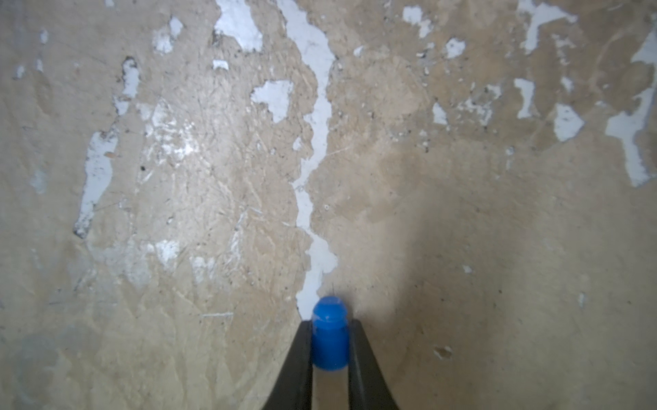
Query: How far should the jaws open to grab the blue stopper?
Result: 1.3 cm
